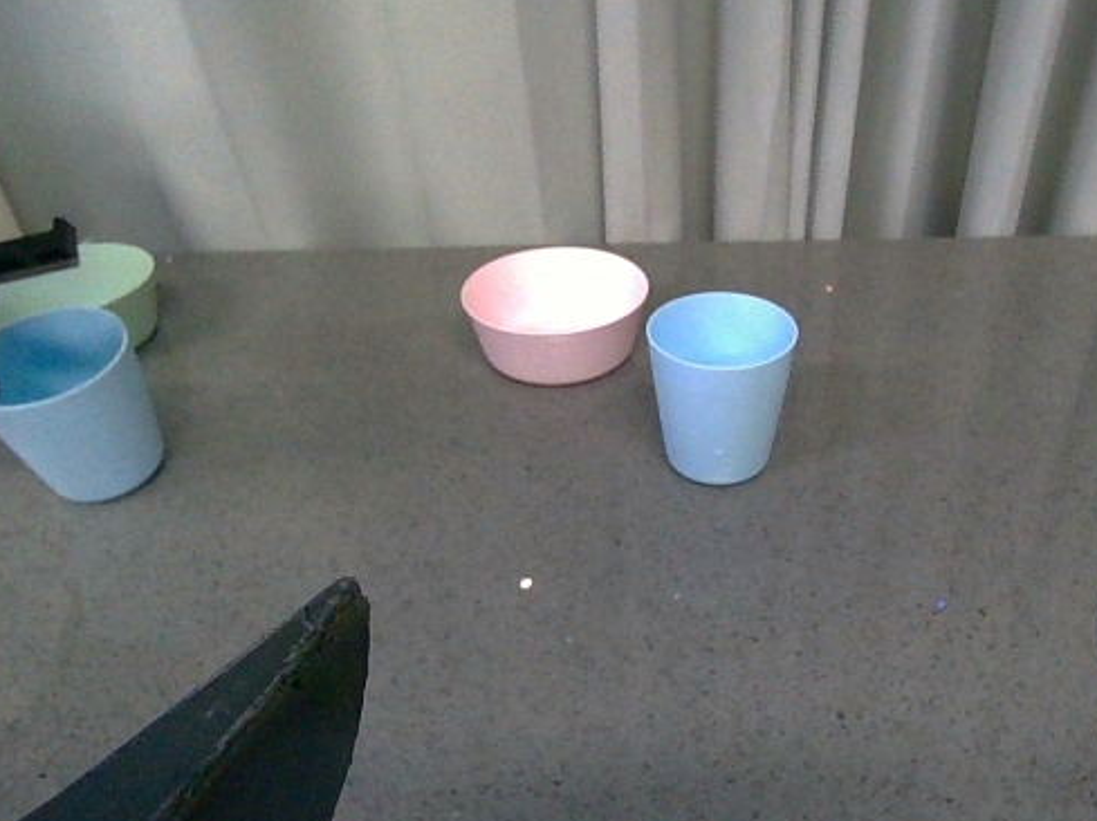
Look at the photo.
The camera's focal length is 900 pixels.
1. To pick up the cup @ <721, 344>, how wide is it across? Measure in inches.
2.5 in
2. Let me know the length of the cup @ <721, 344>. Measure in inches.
4.1 in
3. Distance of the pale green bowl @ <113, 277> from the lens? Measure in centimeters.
63.1 cm
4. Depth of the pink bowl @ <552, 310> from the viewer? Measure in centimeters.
62.4 cm
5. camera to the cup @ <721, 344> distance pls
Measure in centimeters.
49.2 cm
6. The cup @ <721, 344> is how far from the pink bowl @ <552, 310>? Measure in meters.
0.173 m
